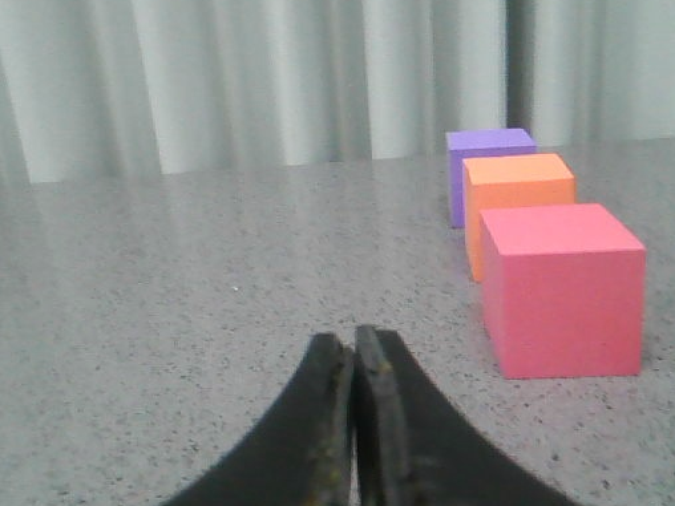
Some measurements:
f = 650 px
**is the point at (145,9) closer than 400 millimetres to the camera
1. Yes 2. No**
2. No

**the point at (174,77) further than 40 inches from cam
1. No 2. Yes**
1. No

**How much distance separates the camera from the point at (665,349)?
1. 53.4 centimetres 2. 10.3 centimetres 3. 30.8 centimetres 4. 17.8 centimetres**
3. 30.8 centimetres

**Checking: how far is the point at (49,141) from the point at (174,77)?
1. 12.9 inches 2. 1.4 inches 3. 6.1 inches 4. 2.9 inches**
3. 6.1 inches

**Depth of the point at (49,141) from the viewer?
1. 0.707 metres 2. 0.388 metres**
1. 0.707 metres

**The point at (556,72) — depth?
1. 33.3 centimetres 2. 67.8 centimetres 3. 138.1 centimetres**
2. 67.8 centimetres

